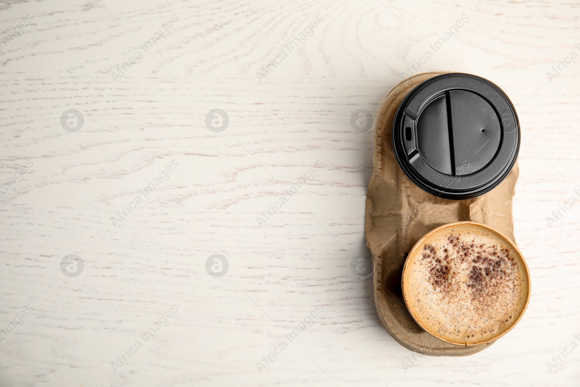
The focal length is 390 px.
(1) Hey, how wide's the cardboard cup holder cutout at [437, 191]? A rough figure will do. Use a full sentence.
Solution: In reality, the cardboard cup holder cutout at [437, 191] is 100 mm wide.
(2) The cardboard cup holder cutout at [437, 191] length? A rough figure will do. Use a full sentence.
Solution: Tip to tip, the cardboard cup holder cutout at [437, 191] measures about 203 mm.
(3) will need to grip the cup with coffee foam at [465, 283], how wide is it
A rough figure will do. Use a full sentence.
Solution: The cup with coffee foam at [465, 283] has a width of 92 mm.
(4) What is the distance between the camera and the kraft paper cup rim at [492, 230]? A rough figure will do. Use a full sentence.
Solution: From the lens, the kraft paper cup rim at [492, 230] is about 271 mm away.
